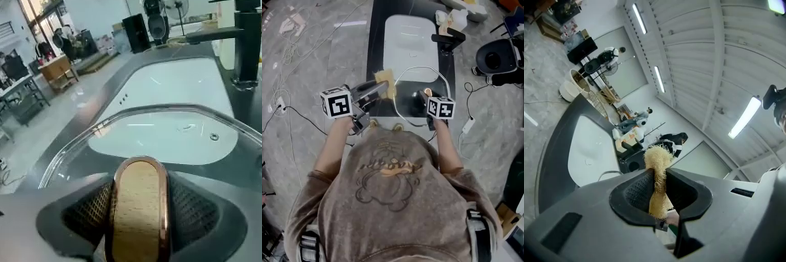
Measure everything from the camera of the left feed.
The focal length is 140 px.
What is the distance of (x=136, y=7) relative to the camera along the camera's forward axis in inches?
126.72

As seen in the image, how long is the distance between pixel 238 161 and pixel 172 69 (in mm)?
395

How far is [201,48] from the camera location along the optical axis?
46.7 cm

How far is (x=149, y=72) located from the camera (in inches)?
18.67

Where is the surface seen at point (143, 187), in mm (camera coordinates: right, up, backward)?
(9, -41, -99)

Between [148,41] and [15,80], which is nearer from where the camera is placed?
[15,80]

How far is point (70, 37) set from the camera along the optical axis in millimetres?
3650

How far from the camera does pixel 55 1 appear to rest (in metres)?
3.347

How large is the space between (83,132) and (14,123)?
12.503ft

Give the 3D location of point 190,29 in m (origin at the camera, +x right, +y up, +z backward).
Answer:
(1.680, 2.834, -2.990)

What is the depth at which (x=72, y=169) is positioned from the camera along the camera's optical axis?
0.788ft

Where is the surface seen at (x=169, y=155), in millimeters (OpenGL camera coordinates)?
(57, -37, -200)

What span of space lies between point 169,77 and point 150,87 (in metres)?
0.078

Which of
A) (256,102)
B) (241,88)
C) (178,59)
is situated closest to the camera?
(256,102)

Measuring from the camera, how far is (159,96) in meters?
0.344

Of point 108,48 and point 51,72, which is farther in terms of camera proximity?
point 108,48

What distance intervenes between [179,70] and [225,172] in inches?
14.98

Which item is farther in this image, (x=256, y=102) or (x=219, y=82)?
(x=219, y=82)

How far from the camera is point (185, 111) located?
8.40 inches

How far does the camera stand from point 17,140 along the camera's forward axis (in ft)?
7.474

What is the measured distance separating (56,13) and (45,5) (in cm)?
60.5

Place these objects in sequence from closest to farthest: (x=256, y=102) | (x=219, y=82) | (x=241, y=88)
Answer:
(x=256, y=102), (x=241, y=88), (x=219, y=82)

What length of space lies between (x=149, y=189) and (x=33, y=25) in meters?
7.008
